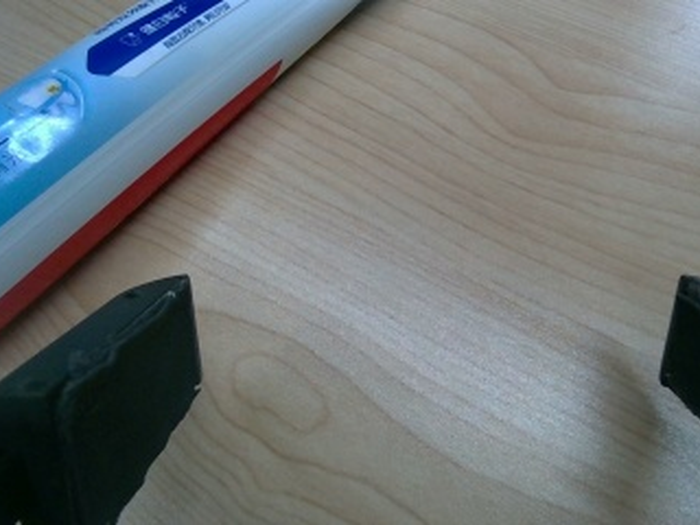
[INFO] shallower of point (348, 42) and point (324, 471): point (324, 471)
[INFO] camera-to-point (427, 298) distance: 0.12 m
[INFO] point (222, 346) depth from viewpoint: 0.12 m
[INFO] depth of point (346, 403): 0.11 m
